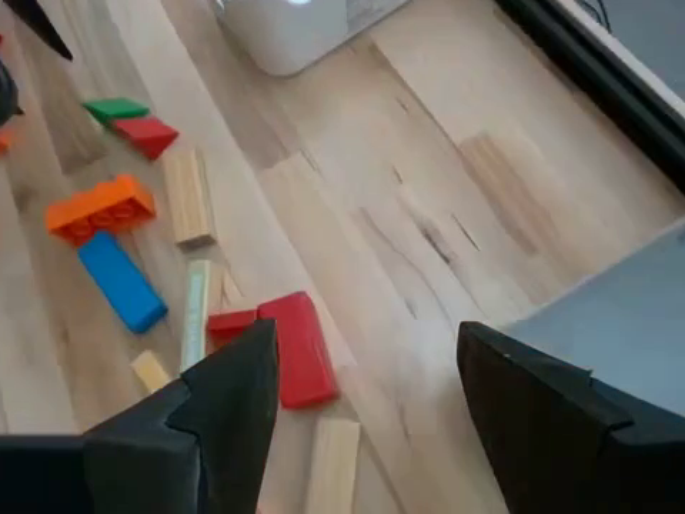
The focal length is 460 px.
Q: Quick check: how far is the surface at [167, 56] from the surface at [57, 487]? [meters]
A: 0.420 meters
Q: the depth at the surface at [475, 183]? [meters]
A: 0.313 meters
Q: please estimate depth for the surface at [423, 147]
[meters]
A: 0.328 meters
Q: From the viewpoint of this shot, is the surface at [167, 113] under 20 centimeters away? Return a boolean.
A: false
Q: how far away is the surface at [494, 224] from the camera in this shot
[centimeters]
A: 30.1 centimeters
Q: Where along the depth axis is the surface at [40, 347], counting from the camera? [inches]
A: 12.2 inches
